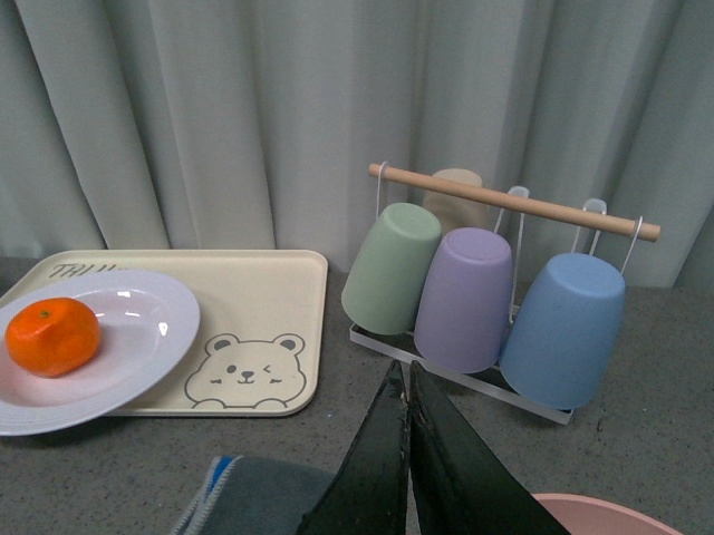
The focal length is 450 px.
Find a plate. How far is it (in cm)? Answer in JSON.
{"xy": [147, 312], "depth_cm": 50.0}
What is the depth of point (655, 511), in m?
0.328
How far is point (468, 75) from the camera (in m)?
0.470
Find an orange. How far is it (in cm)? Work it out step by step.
Position in the image: (52, 334)
Edges: (35, 302), (70, 371)
Span in pixels = sqrt((70 - 35)**2 + (371 - 302)**2) = 77 px
Actual span ~ 7.3 cm
Depth = focal length * actual span / span in pixels = 450 * 7.3 / 77 = 42.7 cm
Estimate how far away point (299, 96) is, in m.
0.484
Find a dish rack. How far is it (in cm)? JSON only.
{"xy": [594, 217], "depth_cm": 35.1}
